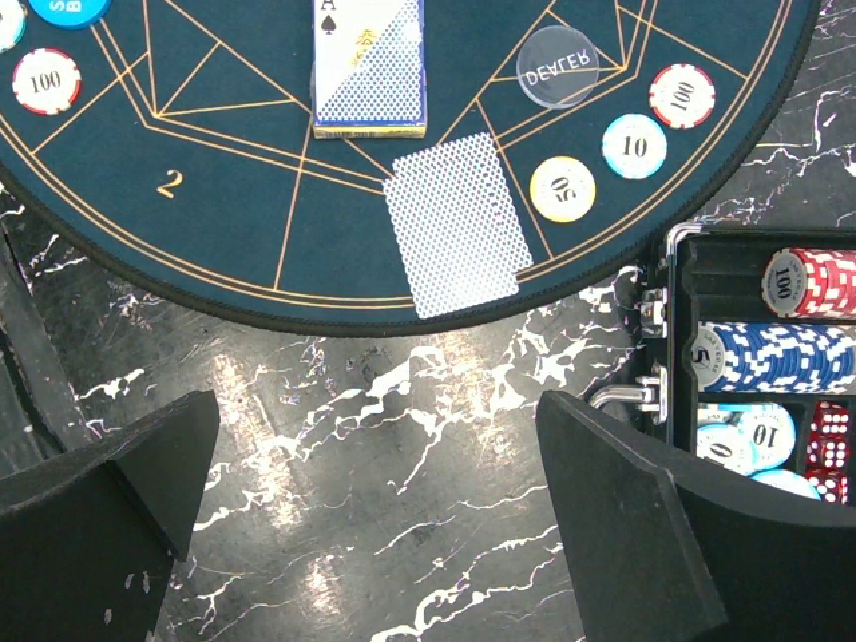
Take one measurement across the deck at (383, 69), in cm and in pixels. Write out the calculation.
Physical span ≈ 6.4 cm
Edges: (313, 69), (424, 69)
Span in pixels = 424 − 313 = 111 px
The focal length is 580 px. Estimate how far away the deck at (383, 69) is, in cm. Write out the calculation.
Distance from the camera = focal length × physical span / span in pixels = 580 × 6.4 / 111 = 33.4 cm
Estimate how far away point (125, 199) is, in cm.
34.8
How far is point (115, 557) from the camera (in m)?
0.09
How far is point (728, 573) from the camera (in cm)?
6.8
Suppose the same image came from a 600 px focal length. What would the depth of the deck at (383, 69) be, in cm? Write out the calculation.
Distance from the camera = focal length × physical span / span in pixels = 600 × 6.4 / 111 = 34.6 cm
